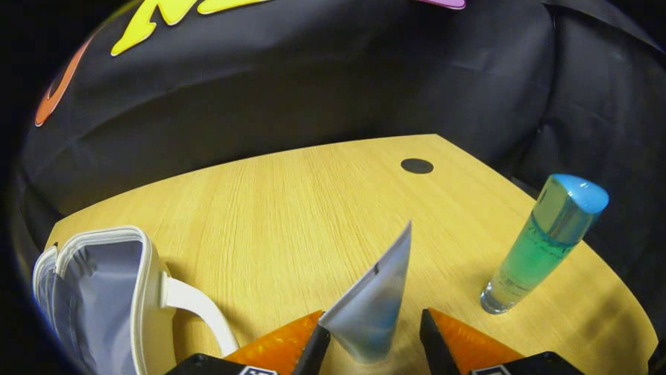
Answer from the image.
distance from camera to the surface at (531, 152)?
Roughly 53.4 cm

distance from camera to the surface at (308, 329)?
Roughly 11.1 cm

distance from camera to the surface at (570, 234)?
Roughly 7.3 cm

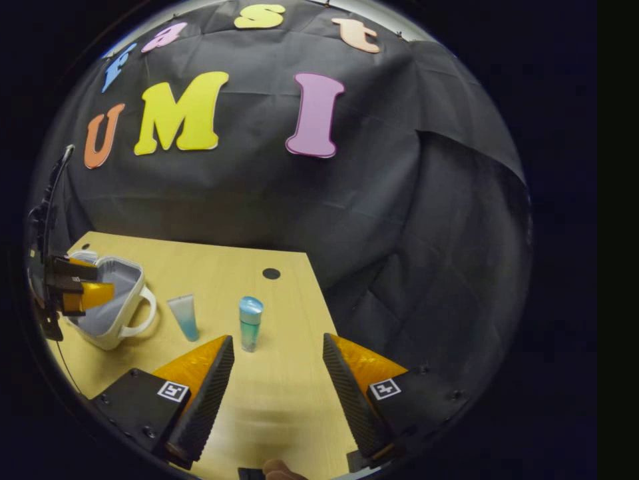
distance from camera to the surface at (239, 412)?
Roughly 23.6 cm

distance from camera to the surface at (267, 380)?
Roughly 32.1 cm

distance from camera to the surface at (148, 289)?
Roughly 38.6 cm

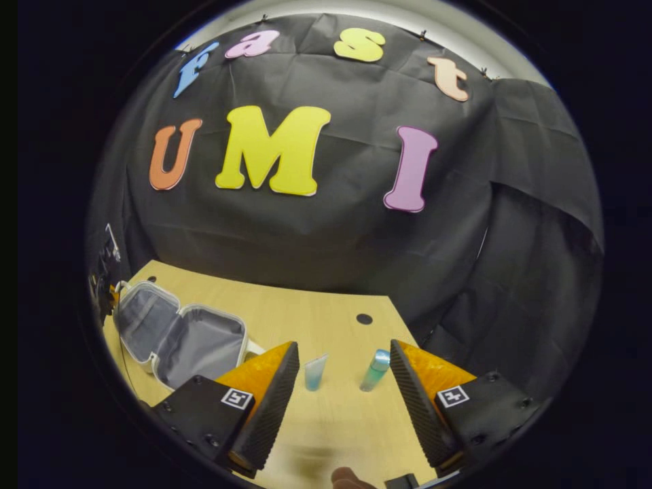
distance from camera to the surface at (193, 150)?
Roughly 61.8 cm

distance from camera to the surface at (473, 287)?
Roughly 84.5 cm

distance from camera to the surface at (478, 259)?
Roughly 83.6 cm

